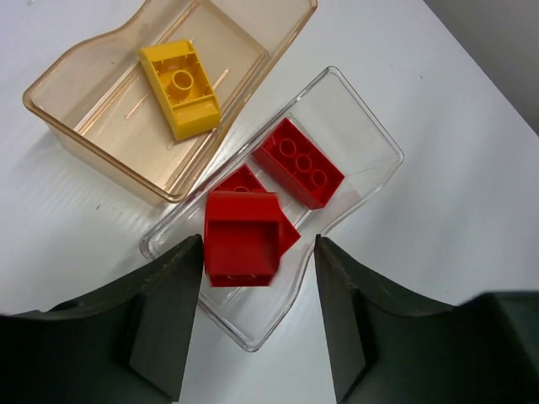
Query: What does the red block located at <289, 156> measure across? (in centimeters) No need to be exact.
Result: 4 cm wide.
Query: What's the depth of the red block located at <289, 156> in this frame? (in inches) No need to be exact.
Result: Around 9 in.
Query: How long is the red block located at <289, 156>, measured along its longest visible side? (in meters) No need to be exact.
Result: Somewhere around 0.06 m.
